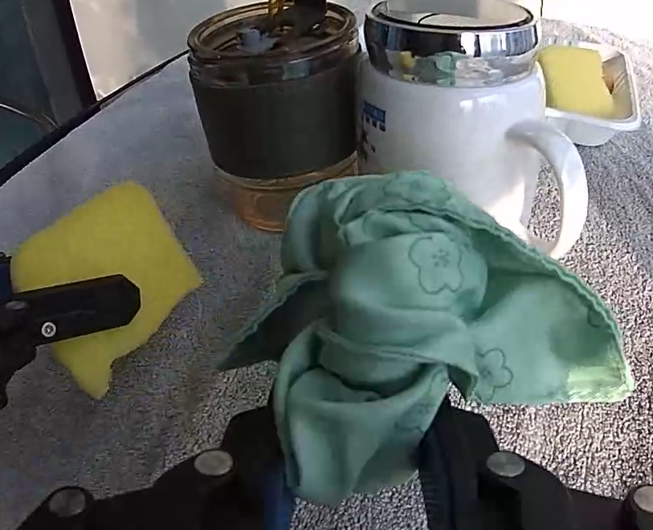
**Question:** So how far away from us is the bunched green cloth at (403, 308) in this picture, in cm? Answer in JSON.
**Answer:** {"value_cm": 8.7}

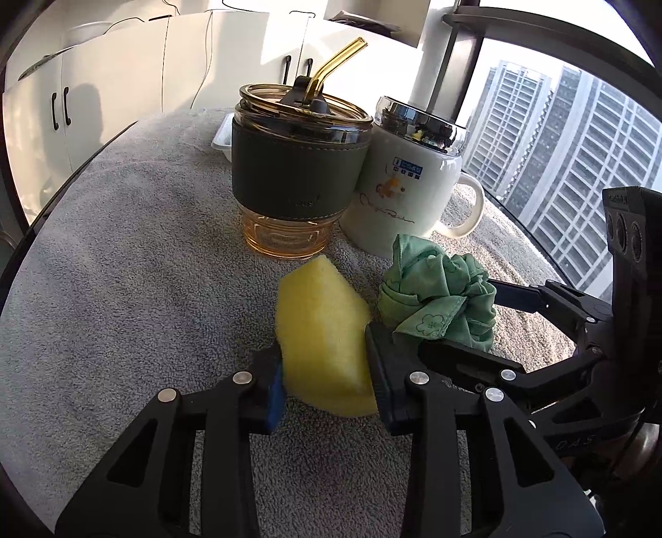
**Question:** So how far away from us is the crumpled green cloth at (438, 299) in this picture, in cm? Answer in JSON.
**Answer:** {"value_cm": 12.6}

